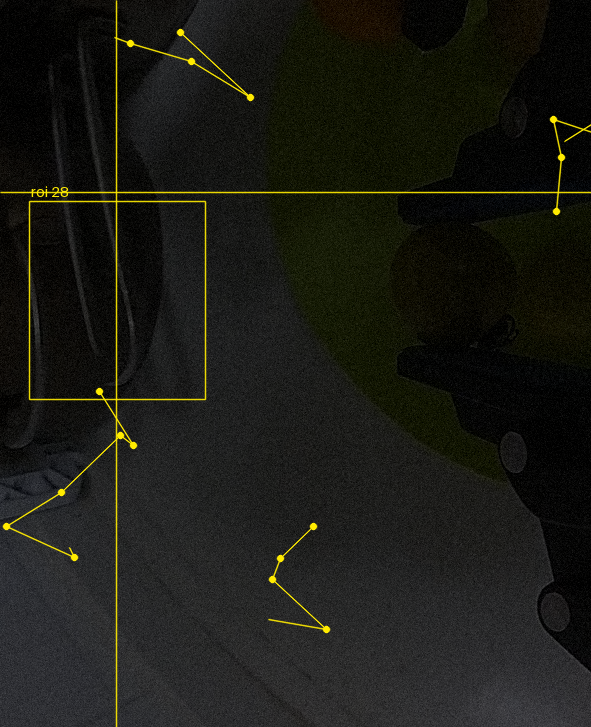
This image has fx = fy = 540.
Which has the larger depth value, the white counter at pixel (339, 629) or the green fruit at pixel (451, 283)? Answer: white counter
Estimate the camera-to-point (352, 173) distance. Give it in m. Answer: 0.179
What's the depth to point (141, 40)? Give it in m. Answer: 0.227
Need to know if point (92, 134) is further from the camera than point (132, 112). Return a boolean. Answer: false
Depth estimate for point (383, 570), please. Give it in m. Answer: 0.204
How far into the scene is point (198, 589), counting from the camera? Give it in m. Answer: 0.269
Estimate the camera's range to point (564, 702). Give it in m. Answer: 0.161
